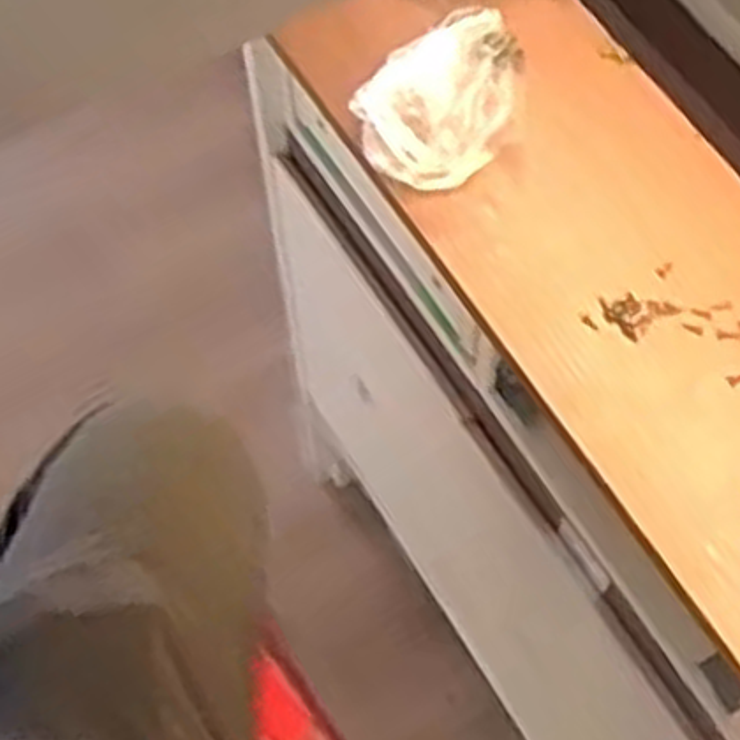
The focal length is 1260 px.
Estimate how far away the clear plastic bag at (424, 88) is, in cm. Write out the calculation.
Edges: (364, 154), (520, 50)
True size ≈ 14.2 cm
Apparent size = √((520 − 364)² + (154 − 50)²) = 187 px
Depth = focal length × true size ÷ apparent size = 1260 × 14.2 ÷ 187 = 95.7 cm
